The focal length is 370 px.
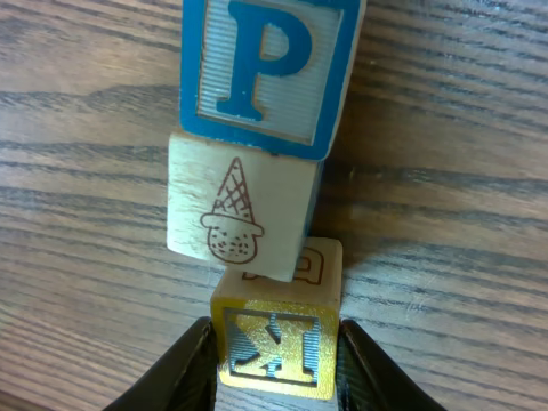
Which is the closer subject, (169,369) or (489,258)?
(169,369)

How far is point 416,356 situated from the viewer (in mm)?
120

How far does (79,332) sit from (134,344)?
0.087 ft

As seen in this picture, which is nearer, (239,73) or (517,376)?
(239,73)

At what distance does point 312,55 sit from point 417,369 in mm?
108

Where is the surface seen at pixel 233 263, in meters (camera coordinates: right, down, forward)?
(-0.009, 0.013, 0.083)

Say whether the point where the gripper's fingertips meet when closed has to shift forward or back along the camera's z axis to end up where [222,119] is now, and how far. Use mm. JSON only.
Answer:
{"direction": "back", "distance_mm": 25}

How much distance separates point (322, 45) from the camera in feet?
0.198

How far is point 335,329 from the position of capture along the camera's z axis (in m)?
0.086

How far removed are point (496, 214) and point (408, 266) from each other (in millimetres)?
27

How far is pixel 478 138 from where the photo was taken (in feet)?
0.289

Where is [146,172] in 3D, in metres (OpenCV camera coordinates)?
(-0.039, -0.010, 0.115)

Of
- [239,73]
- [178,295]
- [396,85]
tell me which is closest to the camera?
[239,73]

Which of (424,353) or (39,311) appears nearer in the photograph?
(424,353)

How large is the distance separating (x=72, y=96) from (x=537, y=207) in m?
0.132

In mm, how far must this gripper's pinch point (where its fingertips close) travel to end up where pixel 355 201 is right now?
43

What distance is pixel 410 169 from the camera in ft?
0.312

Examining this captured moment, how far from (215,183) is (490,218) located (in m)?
0.071

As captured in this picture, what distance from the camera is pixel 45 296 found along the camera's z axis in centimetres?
15.3

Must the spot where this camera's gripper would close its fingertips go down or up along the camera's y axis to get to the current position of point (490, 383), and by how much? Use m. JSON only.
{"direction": "down", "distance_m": 0.023}

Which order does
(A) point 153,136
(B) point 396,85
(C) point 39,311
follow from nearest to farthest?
(B) point 396,85
(A) point 153,136
(C) point 39,311

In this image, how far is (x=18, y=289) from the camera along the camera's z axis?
0.510 ft

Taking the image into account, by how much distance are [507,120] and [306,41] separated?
0.181 ft

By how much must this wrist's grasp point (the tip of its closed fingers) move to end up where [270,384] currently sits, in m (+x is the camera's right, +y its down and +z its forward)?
(-0.001, 0.012, 0.000)

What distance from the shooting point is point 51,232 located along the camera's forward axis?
13.6cm

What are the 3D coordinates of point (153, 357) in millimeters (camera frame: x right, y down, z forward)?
(-50, 63, 153)

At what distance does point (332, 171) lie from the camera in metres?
0.100
